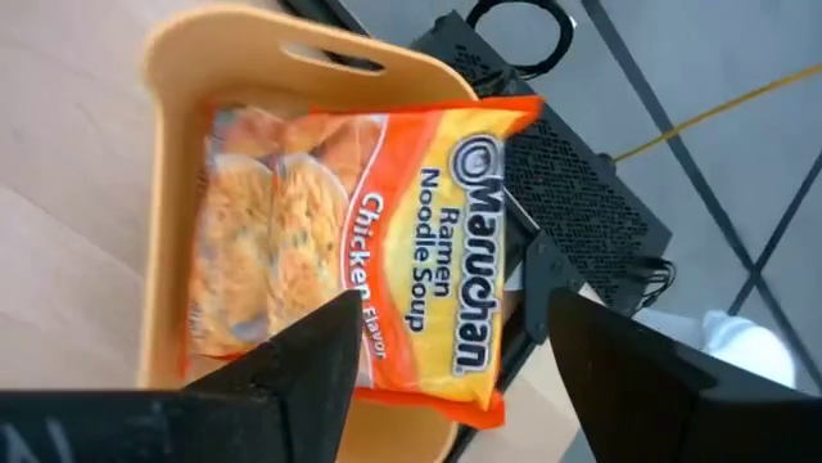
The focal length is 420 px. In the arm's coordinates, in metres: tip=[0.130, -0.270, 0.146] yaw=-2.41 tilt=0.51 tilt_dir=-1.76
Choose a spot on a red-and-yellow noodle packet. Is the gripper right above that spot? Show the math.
Red-and-yellow noodle packet: at (383, 211)
Where the gripper would land: (375, 272)
Gap right in the image ≈ 0.004 m
Gap up in the image ≈ 0.024 m
Image right, in the arm's axes = (cos(yaw), sin(yaw)) = (cos(-2.41), sin(-2.41)) = (-0.744, -0.668)
Image up, in the arm's axes = (-sin(yaw), cos(yaw)) = (0.668, -0.744)
Move = gap right × image right + gap up × image up = 0.004 × (-0.744, -0.668) + 0.024 × (0.668, -0.744) = (0.013, -0.021) m
New position = tip + move = (0.130, -0.270) + (0.013, -0.021) = (0.143, -0.291) m
Length of the move = √(0.013² + (-0.021)²) = 0.025 m
Lined up (within 0.02 m)? 0.025 ≥ 0.02, so no
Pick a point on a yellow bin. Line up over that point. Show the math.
Yellow bin: at (221, 57)
Where the gripper would land: (375, 272)
Gap right in the image ≈ -0.055 m
Gap up in the image ≈ 0.086 m
Image right, in the arm's axes = (cos(yaw), sin(yaw)) = (cos(-2.41), sin(-2.41)) = (-0.744, -0.668)
Image up, in the arm's axes = (-sin(yaw), cos(yaw)) = (0.668, -0.744)
Move = gap right × image right + gap up × image up = -0.055 × (-0.744, -0.668) + 0.086 × (0.668, -0.744) = (0.098, -0.027) m
New position = tip + move = (0.130, -0.270) + (0.098, -0.027) = (0.228, -0.297) m
Length of the move = √(0.098² + (-0.027)²) = 0.102 m
Lined up to begin with (within 0.02 m)? 0.102 ≥ 0.02, so no
